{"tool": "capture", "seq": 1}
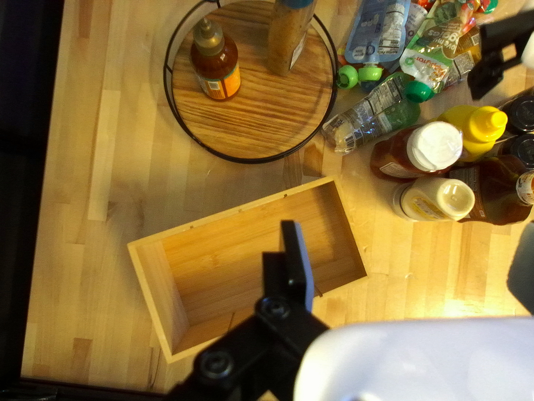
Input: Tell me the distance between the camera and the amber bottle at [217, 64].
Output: Roughly 43.5 cm
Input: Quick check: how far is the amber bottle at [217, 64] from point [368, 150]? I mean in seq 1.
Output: Roughly 26.1 cm
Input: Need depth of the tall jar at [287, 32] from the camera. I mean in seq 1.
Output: Roughly 42.6 cm
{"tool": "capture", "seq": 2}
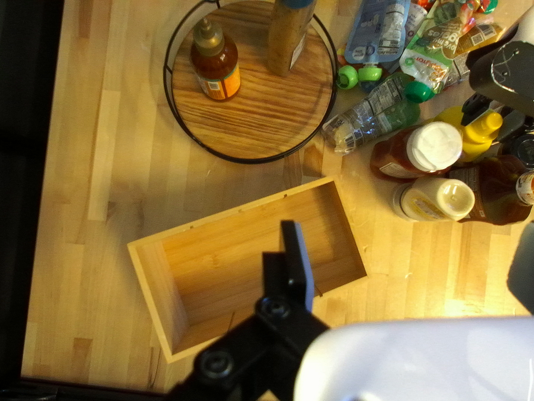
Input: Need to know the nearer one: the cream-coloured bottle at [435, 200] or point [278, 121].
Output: The cream-coloured bottle at [435, 200]
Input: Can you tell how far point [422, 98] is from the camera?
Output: Roughly 52.6 cm
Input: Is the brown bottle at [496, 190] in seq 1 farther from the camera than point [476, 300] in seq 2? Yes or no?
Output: No
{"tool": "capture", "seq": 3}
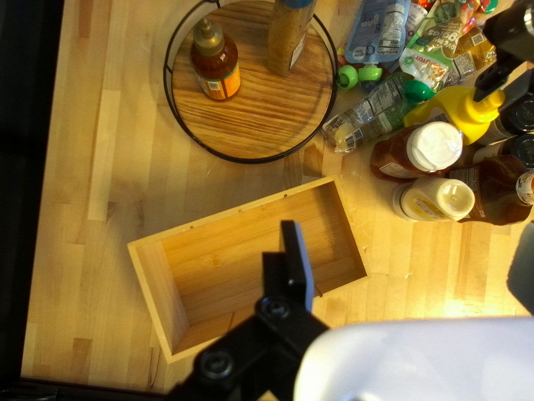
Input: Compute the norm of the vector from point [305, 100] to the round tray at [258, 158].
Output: Roughly 10.4 cm
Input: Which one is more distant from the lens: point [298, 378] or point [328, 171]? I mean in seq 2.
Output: Point [328, 171]
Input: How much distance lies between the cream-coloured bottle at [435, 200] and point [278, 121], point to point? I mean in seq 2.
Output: Roughly 23.3 cm
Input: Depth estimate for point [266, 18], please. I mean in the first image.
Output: Roughly 55.7 cm
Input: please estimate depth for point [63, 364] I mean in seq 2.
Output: Roughly 56.0 cm
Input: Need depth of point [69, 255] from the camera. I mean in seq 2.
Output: Roughly 56.6 cm
